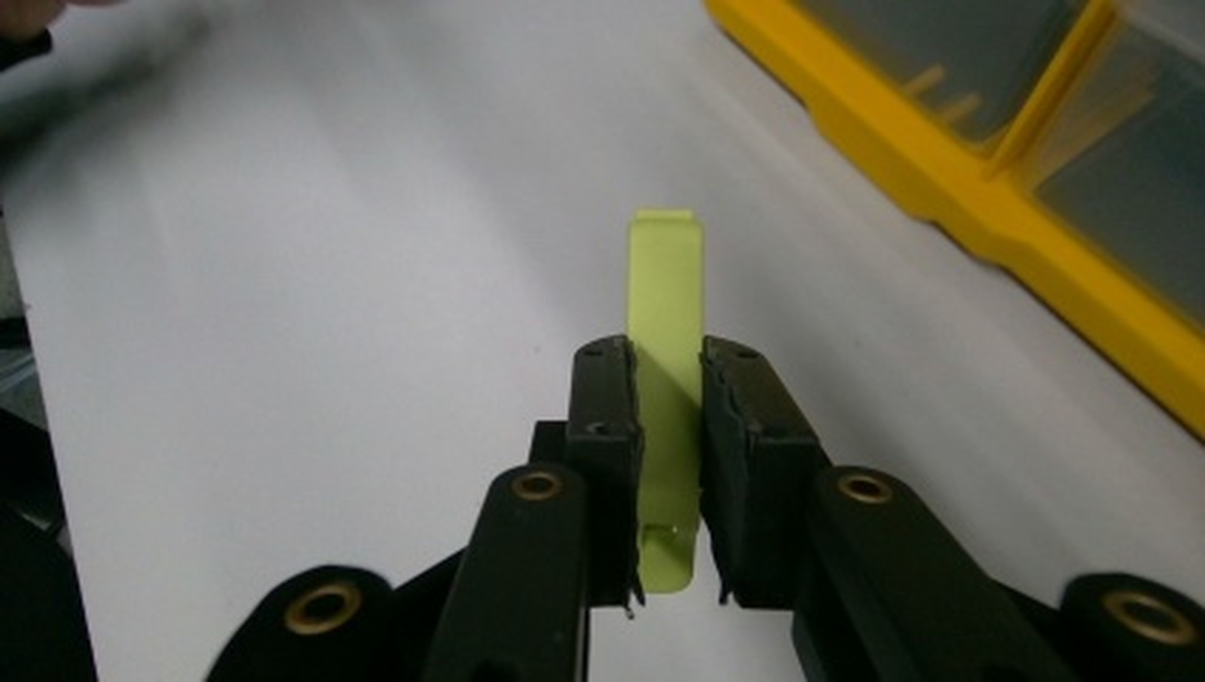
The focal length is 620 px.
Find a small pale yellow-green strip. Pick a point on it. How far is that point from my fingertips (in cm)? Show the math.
Where the fingertips would meet: pixel (650, 377), depth ≈ 11.2 cm
Small pale yellow-green strip: pixel (666, 234), depth ≈ 8.6 cm
Forward = object depth − fingertip depth = 8.6 − 11.2 = -2.6 cm
Right of the fingertips ≈ 0.0 cm
Down from the fingertips ≈ -2.1 cm
Straight-line distance = √(forward² + right² + down²) = √((-2.6)² + 0.0² + (-2.1)²) = 3.3 cm
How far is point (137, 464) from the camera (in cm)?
22.4
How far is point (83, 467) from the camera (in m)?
0.228
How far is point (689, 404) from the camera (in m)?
0.088
